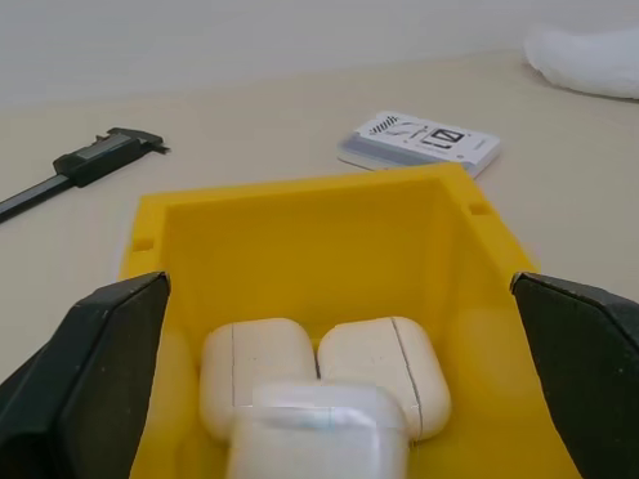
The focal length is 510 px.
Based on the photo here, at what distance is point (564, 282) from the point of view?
0.299 feet

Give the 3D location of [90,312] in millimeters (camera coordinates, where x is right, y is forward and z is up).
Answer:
(-33, 72, -11)

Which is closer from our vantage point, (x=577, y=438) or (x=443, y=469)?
(x=577, y=438)

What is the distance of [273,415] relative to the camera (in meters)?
0.154

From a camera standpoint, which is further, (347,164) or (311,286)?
(347,164)

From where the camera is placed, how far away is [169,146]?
1.367ft

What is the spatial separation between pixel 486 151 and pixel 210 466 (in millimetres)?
287

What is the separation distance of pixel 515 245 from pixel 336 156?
0.241 metres

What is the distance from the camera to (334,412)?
0.500ft

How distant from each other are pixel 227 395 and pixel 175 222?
0.066 meters

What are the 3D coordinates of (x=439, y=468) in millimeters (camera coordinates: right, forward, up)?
(42, 175, -80)

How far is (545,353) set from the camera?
92 mm

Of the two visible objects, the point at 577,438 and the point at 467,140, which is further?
the point at 467,140

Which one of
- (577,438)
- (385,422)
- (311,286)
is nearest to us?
(577,438)

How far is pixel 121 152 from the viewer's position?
386 mm

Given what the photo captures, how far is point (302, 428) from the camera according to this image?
15.0cm

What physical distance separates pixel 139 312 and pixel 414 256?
0.140 meters

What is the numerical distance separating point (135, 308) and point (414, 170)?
13.7 centimetres

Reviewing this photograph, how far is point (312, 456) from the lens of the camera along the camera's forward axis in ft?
0.476

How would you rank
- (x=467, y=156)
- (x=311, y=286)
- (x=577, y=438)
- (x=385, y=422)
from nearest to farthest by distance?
(x=577, y=438) → (x=385, y=422) → (x=311, y=286) → (x=467, y=156)

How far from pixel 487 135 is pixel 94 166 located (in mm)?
292

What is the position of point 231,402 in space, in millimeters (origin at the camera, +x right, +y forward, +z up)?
(-31, 175, -57)

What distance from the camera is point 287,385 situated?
6.49 inches
